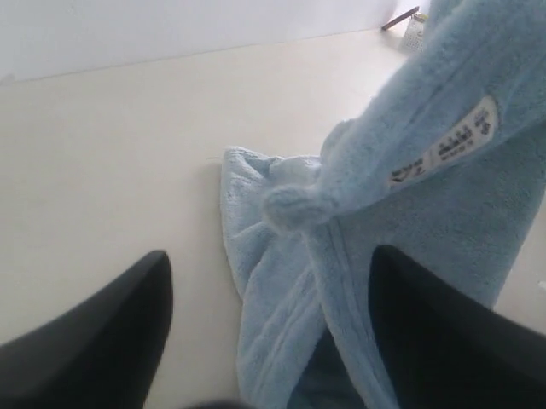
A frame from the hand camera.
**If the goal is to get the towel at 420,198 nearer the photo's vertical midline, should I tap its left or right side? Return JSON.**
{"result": "right"}

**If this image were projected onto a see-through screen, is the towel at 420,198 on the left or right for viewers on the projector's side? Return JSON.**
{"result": "right"}

